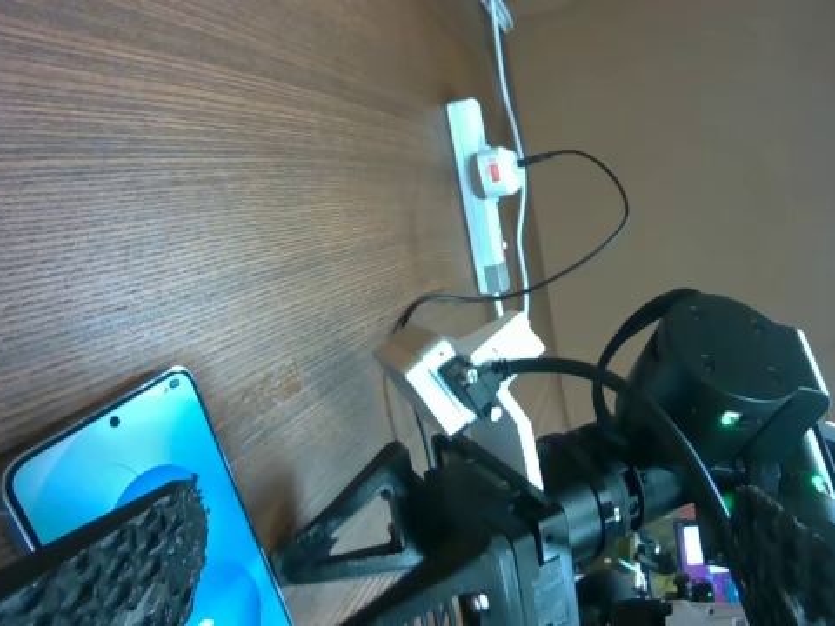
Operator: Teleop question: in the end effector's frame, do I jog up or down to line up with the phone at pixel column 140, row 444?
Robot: Down.
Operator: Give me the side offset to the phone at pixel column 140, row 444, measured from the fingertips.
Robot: Left: 11.1 centimeters.
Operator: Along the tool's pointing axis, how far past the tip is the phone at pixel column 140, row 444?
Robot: 7.6 centimeters.
